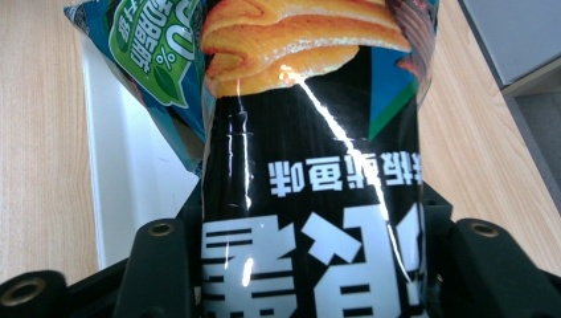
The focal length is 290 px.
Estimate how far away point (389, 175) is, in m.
0.063
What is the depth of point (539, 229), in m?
0.325
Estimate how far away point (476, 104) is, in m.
0.361
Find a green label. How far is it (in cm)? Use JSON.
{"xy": [155, 29], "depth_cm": 8.1}
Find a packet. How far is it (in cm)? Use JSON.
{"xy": [318, 70], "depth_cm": 6.5}
